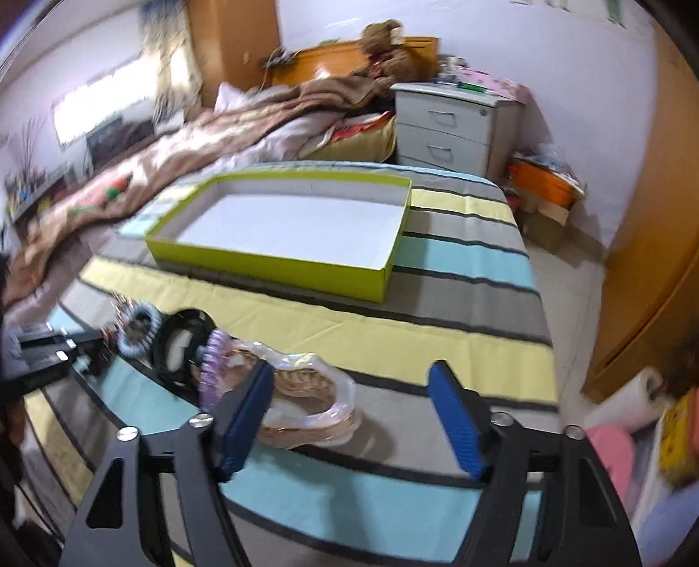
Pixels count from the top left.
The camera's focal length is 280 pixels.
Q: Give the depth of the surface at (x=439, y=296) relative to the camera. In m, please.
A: ~0.201 meters
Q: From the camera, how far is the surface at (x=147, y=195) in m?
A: ~0.547 meters
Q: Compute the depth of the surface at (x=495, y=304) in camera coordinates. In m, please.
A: ~0.191 meters
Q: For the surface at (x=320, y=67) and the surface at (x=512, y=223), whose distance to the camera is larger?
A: The surface at (x=320, y=67)
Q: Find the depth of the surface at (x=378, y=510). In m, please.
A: ~0.104 meters
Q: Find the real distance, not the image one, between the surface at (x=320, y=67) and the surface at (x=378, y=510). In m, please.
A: ~2.084 meters
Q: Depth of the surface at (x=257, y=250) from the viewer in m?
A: ~0.255 meters
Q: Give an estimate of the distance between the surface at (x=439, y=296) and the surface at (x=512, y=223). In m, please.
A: ~0.155 meters
